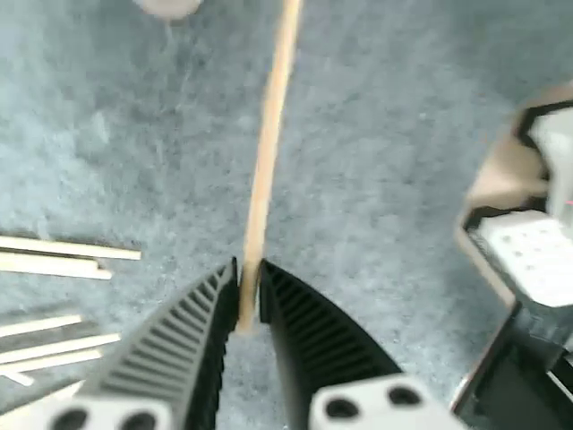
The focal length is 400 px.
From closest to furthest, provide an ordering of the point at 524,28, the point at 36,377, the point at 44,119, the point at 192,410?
the point at 192,410
the point at 524,28
the point at 44,119
the point at 36,377

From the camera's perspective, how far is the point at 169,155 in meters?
0.207

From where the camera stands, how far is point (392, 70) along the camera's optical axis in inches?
7.45

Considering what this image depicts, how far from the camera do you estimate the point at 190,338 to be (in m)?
0.095

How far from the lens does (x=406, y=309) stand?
22.8 centimetres

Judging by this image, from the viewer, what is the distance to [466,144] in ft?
0.652

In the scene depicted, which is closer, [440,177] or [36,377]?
[440,177]

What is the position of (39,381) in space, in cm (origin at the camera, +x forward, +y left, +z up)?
(25.7, 15.6, -10.4)

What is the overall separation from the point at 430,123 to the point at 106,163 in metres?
0.164

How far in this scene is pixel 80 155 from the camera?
0.687 ft

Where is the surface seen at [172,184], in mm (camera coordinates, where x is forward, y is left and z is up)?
(212, 59, 17)

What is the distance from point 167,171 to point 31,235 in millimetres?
88

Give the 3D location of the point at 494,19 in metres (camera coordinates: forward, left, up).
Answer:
(0.180, -0.093, 0.088)

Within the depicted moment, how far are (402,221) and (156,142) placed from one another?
0.438 feet

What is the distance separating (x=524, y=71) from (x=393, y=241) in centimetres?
10.0

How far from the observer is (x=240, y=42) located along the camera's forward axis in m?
0.188

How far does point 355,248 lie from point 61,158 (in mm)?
162

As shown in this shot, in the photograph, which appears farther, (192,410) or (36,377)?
(36,377)

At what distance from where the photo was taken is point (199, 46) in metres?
0.189

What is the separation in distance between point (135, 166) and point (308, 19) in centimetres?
11.1

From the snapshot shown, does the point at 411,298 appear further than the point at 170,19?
Yes

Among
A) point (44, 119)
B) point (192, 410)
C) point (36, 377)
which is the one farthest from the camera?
point (36, 377)

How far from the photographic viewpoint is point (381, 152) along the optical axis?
20.2 centimetres
